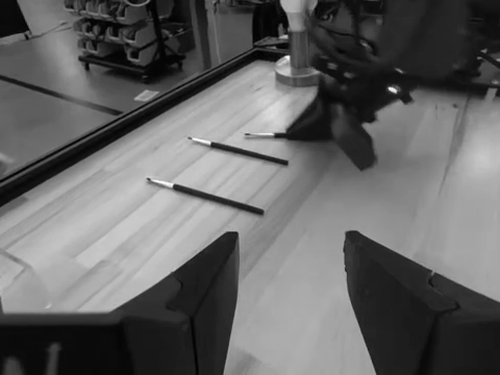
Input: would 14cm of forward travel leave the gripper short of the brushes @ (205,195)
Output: Yep.
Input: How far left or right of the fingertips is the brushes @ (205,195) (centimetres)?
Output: left: 6.9
